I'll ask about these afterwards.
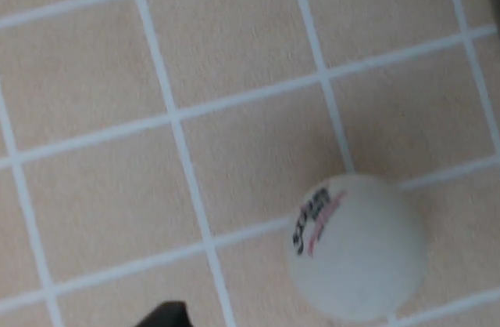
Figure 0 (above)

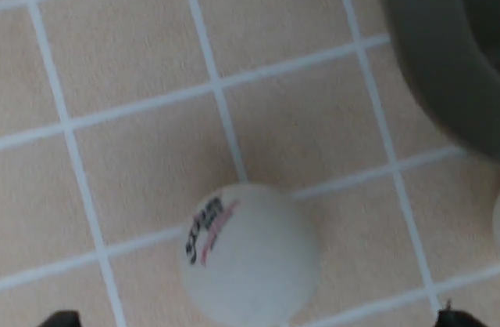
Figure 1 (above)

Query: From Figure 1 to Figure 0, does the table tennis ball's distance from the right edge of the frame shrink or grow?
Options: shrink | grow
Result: shrink
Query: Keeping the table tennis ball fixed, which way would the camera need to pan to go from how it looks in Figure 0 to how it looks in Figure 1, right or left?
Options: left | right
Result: right
